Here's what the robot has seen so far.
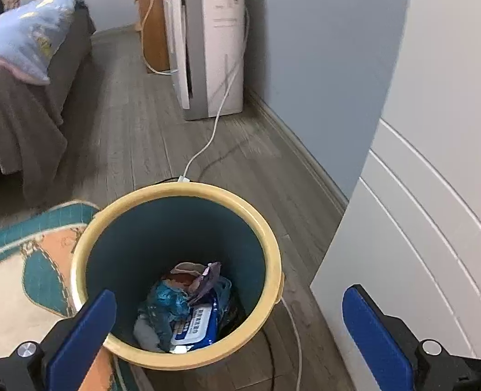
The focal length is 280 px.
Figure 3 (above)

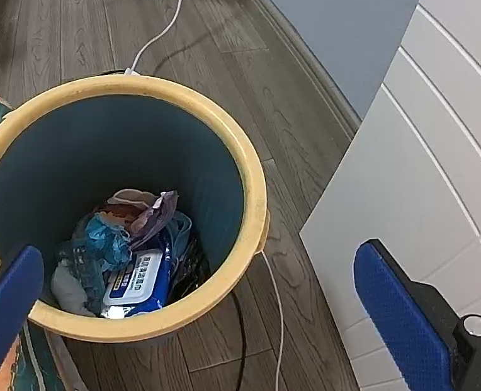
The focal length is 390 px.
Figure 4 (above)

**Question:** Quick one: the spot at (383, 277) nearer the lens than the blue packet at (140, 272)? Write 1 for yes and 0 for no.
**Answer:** 1

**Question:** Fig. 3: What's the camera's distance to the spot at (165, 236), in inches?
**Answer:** About 17.3 in

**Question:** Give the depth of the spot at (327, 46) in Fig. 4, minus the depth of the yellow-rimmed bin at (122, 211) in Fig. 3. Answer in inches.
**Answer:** 12.1 in

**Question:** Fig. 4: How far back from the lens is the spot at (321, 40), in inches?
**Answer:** About 27.3 in

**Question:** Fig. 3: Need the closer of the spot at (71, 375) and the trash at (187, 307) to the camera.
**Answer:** The spot at (71, 375)

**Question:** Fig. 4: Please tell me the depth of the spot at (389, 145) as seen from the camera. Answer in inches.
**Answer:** About 13.6 in

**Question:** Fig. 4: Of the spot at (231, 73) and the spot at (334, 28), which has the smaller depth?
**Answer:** The spot at (334, 28)

